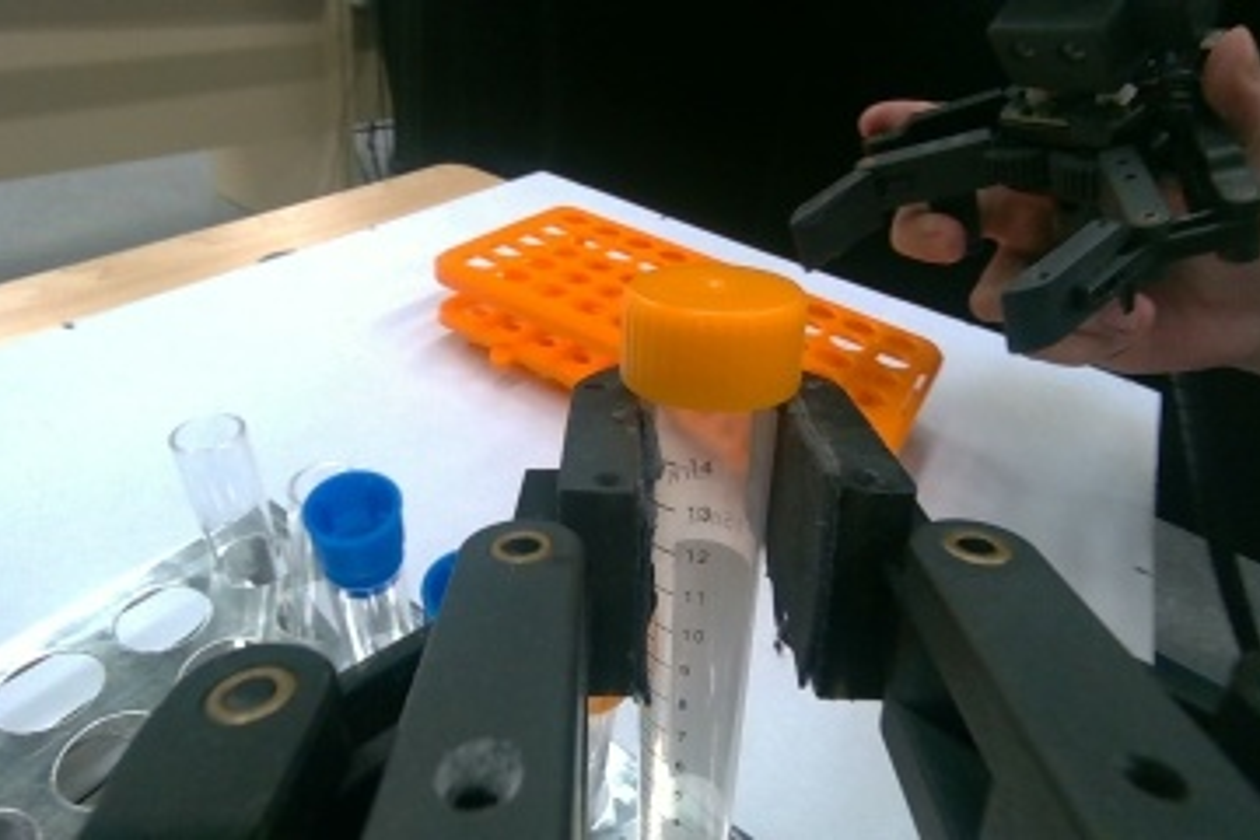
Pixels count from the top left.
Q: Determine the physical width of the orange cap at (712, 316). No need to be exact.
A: 2cm
